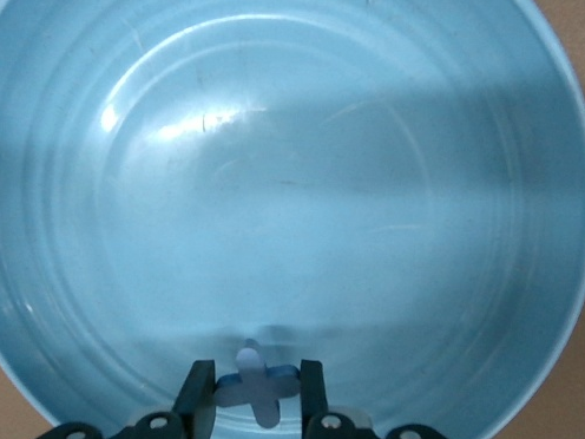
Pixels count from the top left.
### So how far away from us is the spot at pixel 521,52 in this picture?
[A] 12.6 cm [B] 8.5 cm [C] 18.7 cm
[A]

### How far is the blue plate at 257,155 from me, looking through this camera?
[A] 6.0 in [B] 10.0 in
[A]

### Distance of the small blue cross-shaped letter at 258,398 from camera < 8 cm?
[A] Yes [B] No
[B]

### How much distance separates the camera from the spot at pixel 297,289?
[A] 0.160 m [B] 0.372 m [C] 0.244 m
[A]

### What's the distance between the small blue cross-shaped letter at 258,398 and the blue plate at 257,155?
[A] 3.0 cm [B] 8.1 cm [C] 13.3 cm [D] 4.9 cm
[B]

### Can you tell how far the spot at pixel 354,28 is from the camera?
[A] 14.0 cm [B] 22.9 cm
[A]

